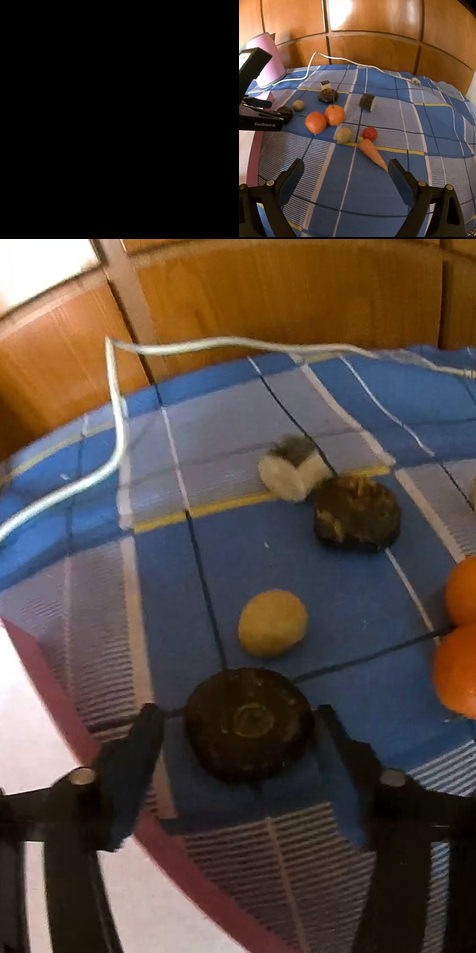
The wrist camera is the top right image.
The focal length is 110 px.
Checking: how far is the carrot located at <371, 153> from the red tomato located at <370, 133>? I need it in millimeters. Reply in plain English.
That's roughly 33 millimeters.
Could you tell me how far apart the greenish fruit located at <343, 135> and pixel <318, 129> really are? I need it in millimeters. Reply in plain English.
Looks like 45 millimeters.
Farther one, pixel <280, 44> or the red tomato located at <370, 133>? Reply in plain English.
Pixel <280, 44> is the farther one.
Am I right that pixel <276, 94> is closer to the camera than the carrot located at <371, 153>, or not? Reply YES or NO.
NO
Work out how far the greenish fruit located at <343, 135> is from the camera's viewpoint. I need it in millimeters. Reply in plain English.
Approximately 177 millimeters.
